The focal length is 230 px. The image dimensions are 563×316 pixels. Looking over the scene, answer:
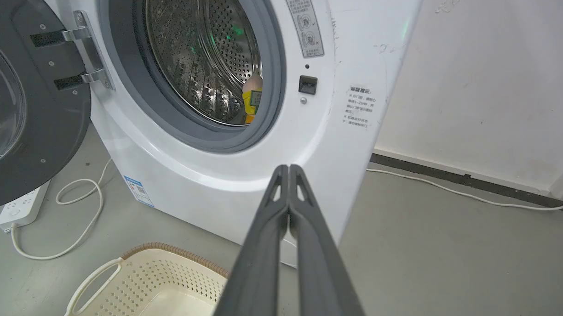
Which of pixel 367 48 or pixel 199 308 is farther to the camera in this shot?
pixel 199 308

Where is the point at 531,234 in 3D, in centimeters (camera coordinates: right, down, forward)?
(77.0, 23.6, 64.6)

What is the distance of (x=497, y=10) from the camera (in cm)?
51.9

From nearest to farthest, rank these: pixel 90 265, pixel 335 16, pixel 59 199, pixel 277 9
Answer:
pixel 335 16, pixel 277 9, pixel 90 265, pixel 59 199

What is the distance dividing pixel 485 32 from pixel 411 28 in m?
0.583

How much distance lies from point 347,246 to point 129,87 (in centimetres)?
65.0

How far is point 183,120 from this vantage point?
0.481 metres

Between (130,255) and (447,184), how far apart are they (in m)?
0.984

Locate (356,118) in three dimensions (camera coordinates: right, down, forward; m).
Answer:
(0.089, -0.047, 0.265)

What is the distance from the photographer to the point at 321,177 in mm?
339

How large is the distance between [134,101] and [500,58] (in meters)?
0.902

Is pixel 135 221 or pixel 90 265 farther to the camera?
pixel 135 221

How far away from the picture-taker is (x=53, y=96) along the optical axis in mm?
384

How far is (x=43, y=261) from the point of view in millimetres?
580

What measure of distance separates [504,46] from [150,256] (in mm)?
1003

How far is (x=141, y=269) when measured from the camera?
0.486 meters

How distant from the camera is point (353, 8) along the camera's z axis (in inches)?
8.12

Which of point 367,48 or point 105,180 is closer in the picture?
point 367,48

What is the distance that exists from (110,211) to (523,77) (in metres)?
1.271

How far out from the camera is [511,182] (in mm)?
721

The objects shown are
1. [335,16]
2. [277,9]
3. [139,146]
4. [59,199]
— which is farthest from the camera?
[59,199]

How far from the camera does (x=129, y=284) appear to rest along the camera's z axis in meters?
0.470

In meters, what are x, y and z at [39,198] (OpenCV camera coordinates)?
(-0.816, 0.136, 0.725)
